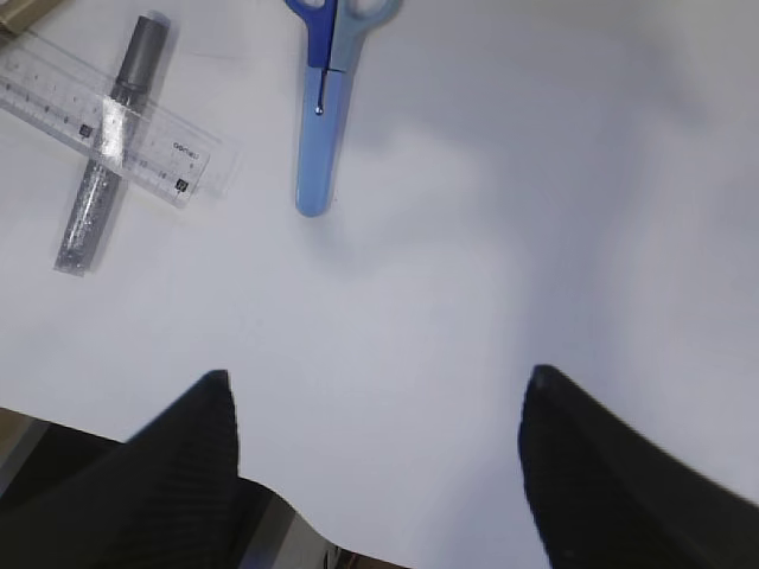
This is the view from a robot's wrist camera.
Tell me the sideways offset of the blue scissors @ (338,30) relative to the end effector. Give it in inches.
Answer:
0.5 inches left
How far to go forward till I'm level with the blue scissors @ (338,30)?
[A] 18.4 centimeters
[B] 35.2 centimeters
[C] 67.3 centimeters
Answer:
A
